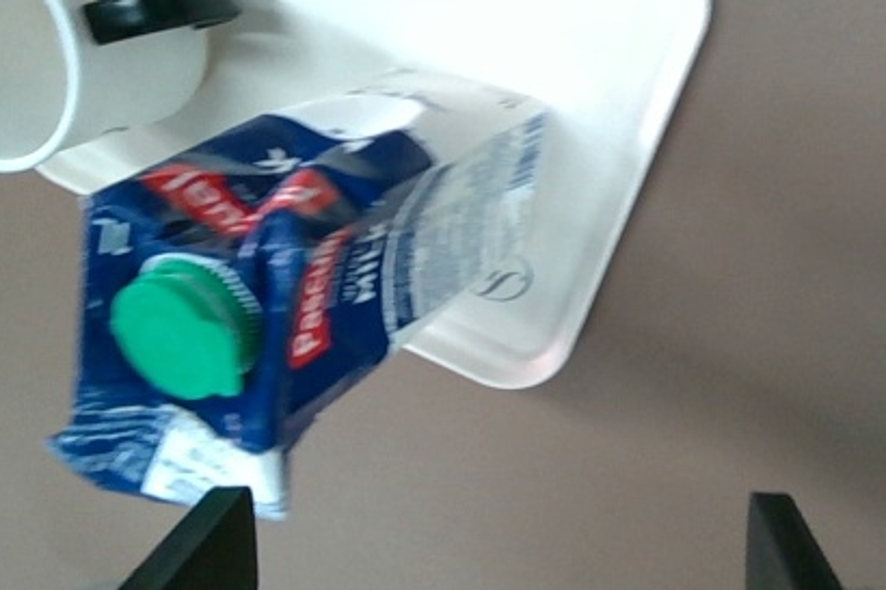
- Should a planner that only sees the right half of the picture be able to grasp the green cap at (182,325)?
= no
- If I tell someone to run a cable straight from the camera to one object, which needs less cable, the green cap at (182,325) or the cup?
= the green cap
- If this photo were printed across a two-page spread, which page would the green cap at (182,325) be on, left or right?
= left
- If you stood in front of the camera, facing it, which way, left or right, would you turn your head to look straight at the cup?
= right
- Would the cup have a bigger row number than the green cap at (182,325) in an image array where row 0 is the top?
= no
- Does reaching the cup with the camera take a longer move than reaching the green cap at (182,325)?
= yes
